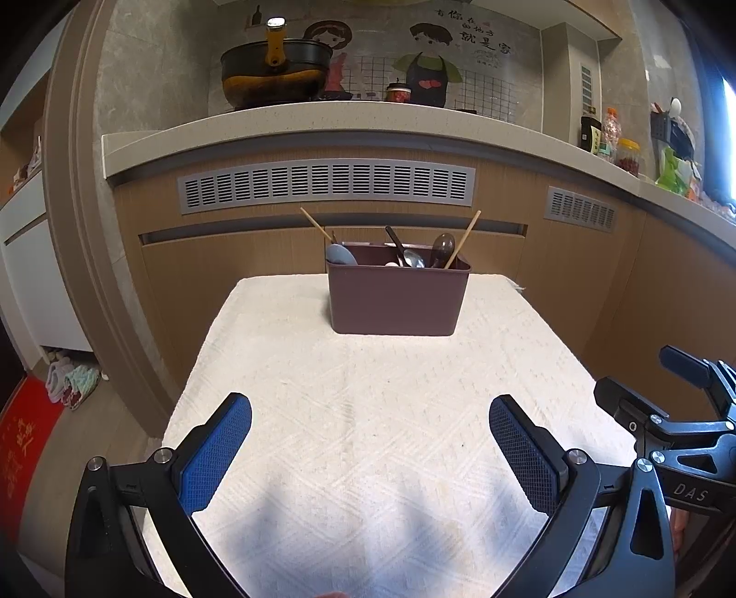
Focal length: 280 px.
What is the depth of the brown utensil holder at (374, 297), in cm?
36.9
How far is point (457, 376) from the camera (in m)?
0.331
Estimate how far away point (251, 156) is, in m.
0.431
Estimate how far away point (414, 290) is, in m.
0.360
